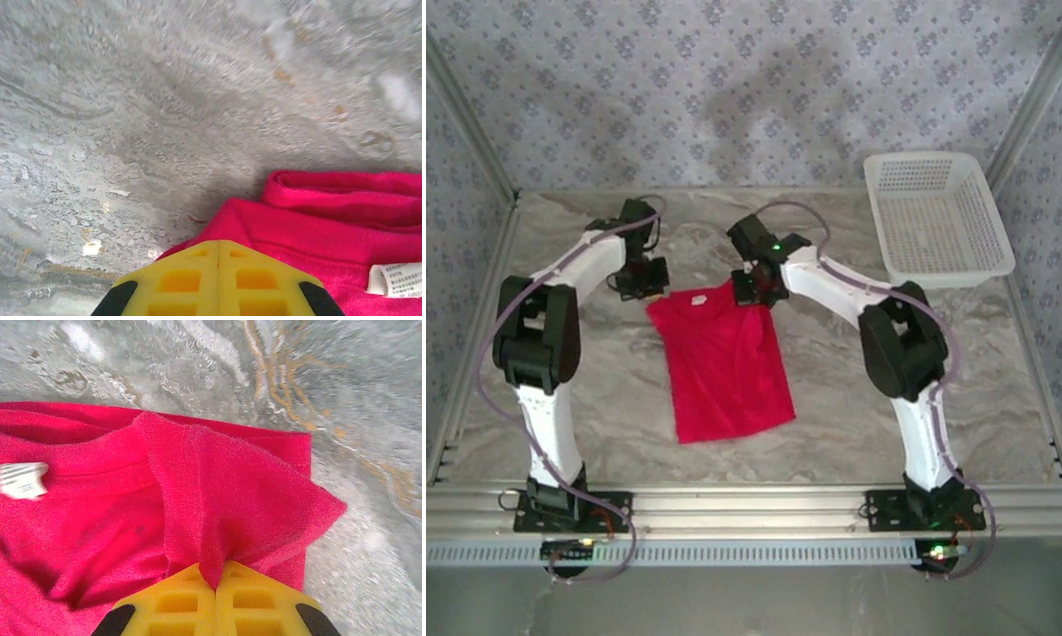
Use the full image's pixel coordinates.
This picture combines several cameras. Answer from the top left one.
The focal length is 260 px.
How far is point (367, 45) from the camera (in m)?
0.12
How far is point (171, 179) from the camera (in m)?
0.12
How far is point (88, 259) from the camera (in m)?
0.13
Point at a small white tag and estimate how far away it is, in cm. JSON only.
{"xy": [396, 280], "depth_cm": 11.2}
